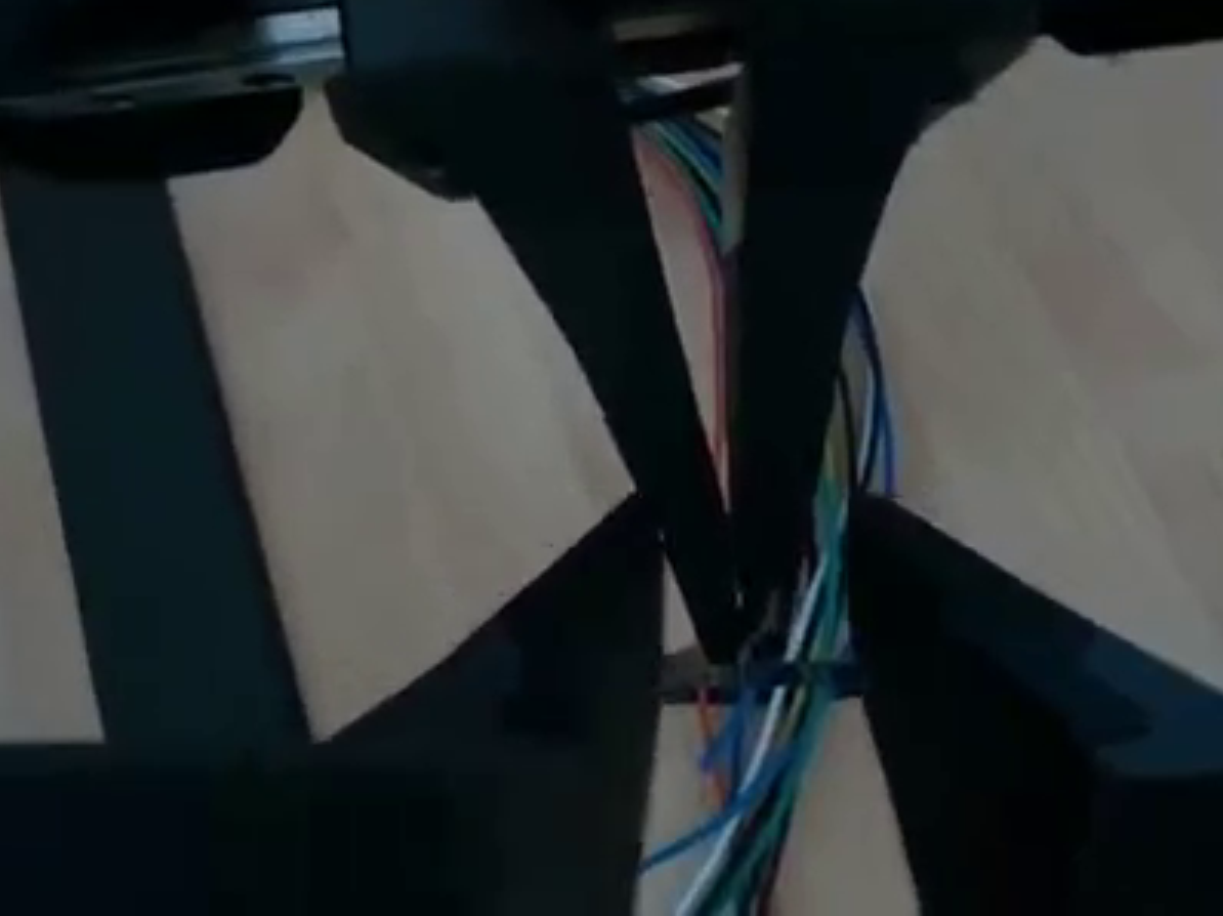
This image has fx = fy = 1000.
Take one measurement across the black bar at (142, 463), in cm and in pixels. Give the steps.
True span ≈ 5.5 cm
Edges: (58, 484), (228, 442)
Apparent span = sqrt((228 - 58)^2 + (484 - 442)^2) = 175 px
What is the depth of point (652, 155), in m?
0.30
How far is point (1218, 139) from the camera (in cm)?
27.5
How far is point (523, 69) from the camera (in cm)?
10.7
